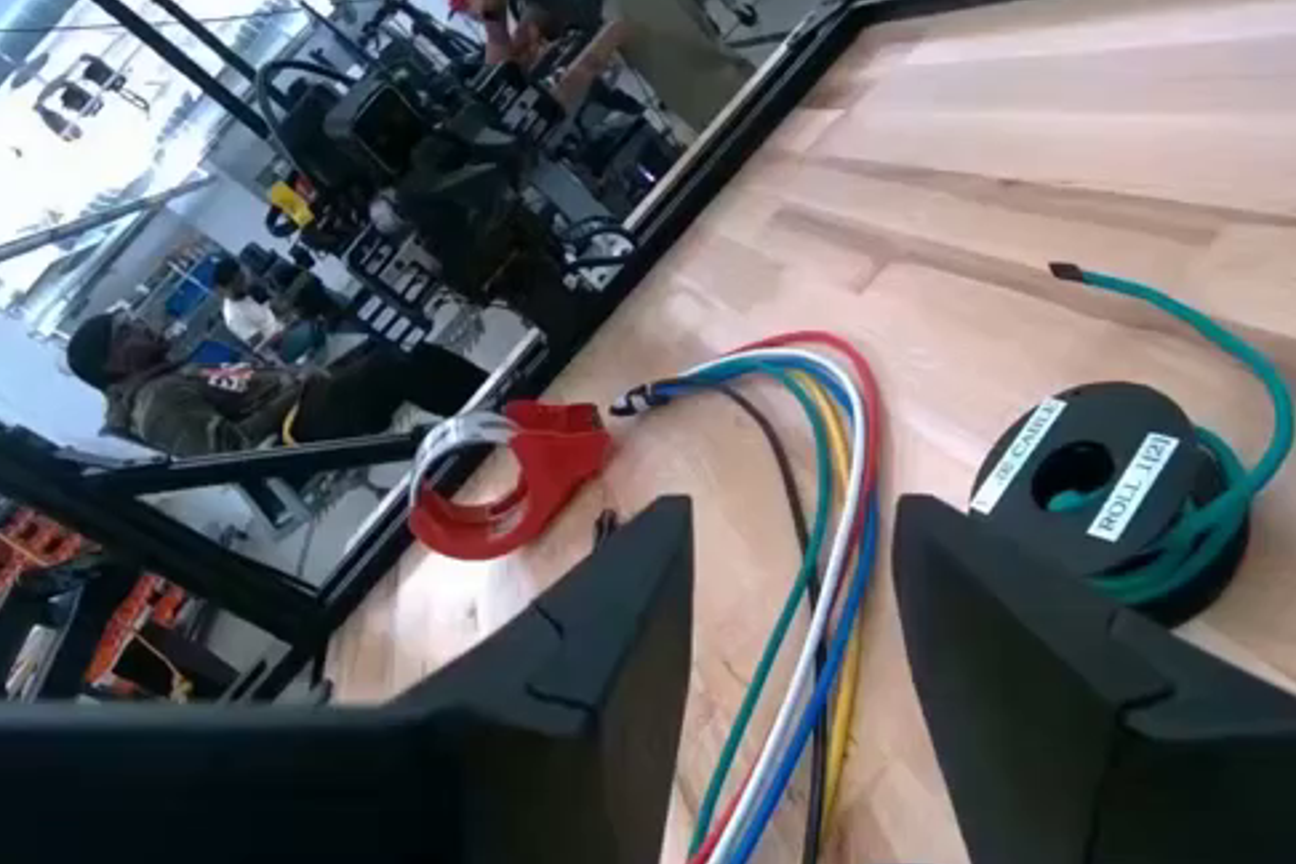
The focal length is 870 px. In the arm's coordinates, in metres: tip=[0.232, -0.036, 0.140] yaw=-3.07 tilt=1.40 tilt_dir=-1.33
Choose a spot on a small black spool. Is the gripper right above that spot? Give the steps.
Small black spool: at (1097, 430)
Spot straight below the gripper: below the image
Error right in the image ≈ 0.021 m
Error up in the image ≈ 0.120 m
Image right, in the arm's axes = (cos(yaw), sin(yaw)) = (cos(-3.07), sin(-3.07)) = (-0.997, -0.072)
Image up, in the arm's axes = (-sin(yaw), cos(yaw)) = (0.072, -0.997)
Move = error right × image right + error up × image up = 0.021 × (-0.997, -0.072) + 0.120 × (0.072, -0.997) = (-0.012, -0.121) m
Goal = tip + move = (0.232, -0.036) + (-0.012, -0.121) = (0.220, -0.157) m
Distance to move = √((-0.012)² + (-0.121)²) = 0.122 m
Lined up (within 0.02 m)? 0.122 ≥ 0.02, so no
